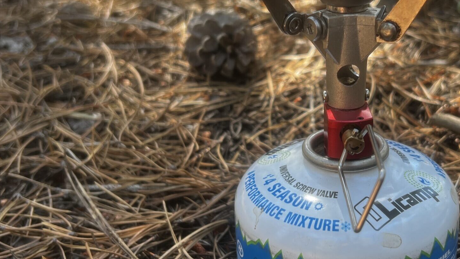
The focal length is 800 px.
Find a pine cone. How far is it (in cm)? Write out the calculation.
Pixel: (220, 45)
Edge pixels: (189, 23), (251, 66)
Size in the image = √((251 − 189)² + (66 − 23)²) = 75 px
Actual size ≈ 5.9 cm
Depth = focal length × actual size / size in the image = 800 × 5.9 / 75 = 62.9 cm
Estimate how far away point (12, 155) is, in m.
0.542
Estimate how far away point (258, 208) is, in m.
0.381
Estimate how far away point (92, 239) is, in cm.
46.9
